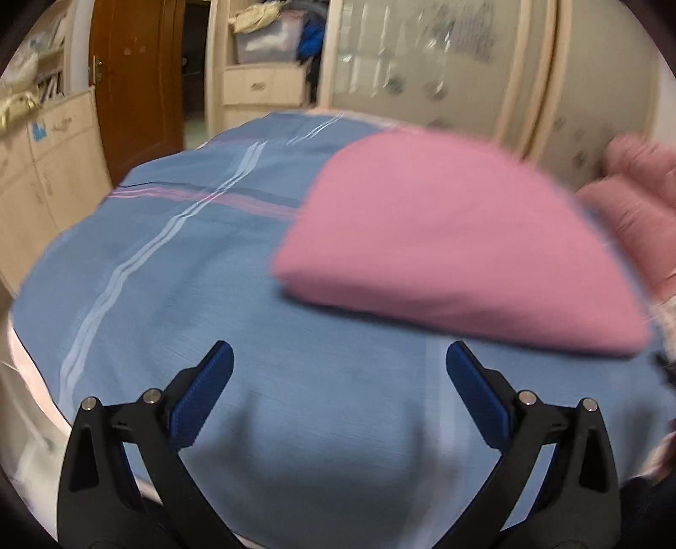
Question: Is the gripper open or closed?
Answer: It's open.

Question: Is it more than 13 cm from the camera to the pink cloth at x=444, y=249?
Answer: Yes.

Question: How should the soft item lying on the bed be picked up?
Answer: Pinch an edge or corner gently.

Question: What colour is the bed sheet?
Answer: The bed sheet is blue with white and pink stripes.

